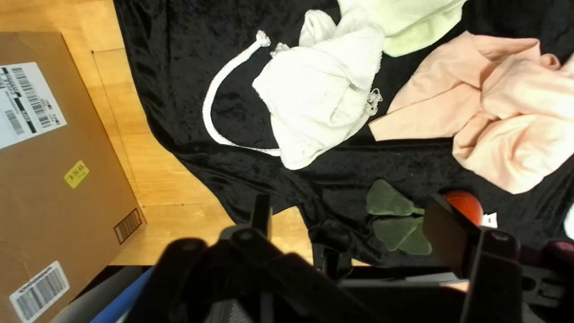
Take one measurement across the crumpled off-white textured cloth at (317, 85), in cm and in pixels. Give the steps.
Real span ≈ 22.4 cm
Opposite edges: (272, 130), (379, 25)
Span in the image = √((379 − 272)² + (130 − 25)²) = 150 px
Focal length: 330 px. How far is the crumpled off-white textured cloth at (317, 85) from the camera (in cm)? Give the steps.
Distance from the camera = focal length × real span / span in the image = 330 × 22.4 / 150 = 49.3 cm
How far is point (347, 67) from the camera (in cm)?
45.4
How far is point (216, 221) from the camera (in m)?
0.672
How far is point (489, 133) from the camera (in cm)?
47.9
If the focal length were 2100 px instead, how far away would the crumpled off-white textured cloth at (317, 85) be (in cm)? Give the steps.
Distance from the camera = focal length × real span / span in the image = 2100 × 22.4 / 150 = 313.6 cm
